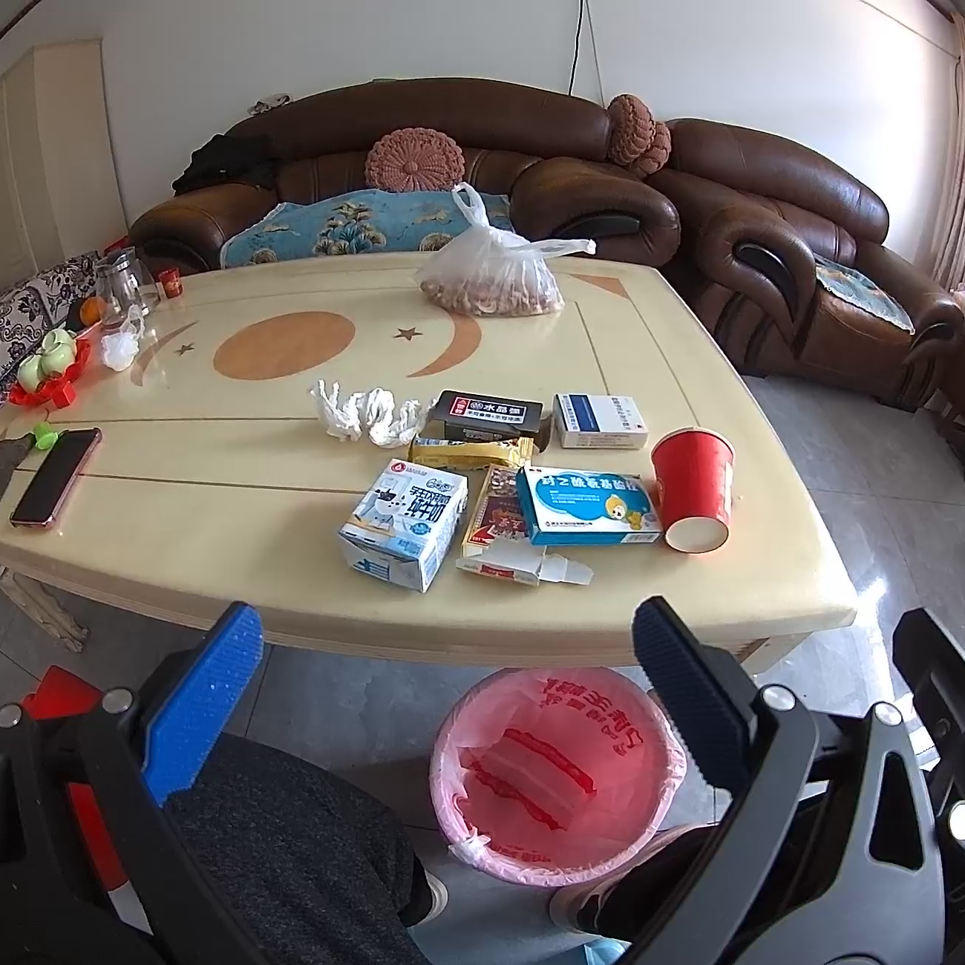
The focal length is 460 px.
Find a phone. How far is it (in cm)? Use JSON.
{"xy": [68, 460], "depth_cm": 41.0}
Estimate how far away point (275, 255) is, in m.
1.211
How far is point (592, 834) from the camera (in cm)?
40.4
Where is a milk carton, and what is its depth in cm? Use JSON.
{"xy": [398, 534], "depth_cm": 30.0}
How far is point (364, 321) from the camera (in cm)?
62.5
